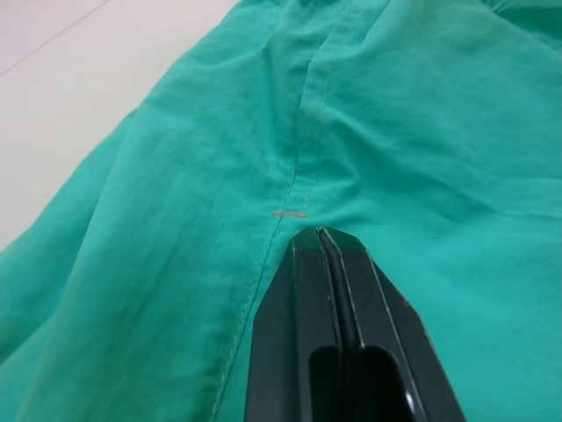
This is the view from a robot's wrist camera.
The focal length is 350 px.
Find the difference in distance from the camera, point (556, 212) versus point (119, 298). 0.8 in.
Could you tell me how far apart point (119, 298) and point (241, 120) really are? 2.5 in.
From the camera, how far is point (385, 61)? 4.6 in.
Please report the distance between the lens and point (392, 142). 4.2 in.
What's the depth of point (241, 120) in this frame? 4.4 in.
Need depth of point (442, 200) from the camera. 4.0 in.
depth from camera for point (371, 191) 4.1 in.
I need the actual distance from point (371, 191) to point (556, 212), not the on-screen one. 2.0 in.
